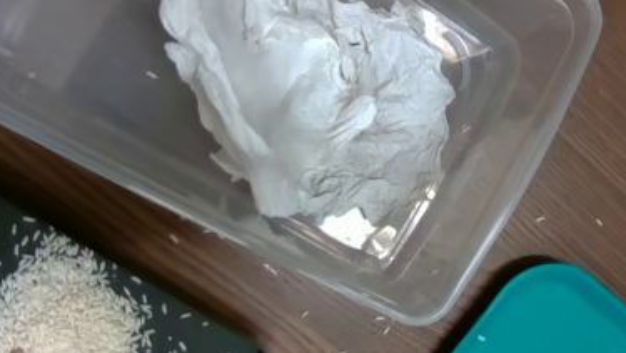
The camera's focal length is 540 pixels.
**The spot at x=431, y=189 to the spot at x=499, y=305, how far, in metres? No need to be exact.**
Around 0.10 metres

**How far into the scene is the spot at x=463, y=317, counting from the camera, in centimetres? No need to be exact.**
Around 37 centimetres

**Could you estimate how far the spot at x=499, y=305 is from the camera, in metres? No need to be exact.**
Around 0.36 metres

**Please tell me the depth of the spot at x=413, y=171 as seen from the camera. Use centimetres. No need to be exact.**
Around 34 centimetres

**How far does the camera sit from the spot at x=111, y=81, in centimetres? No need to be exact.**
Around 34 centimetres

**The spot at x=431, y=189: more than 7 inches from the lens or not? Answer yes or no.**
Yes

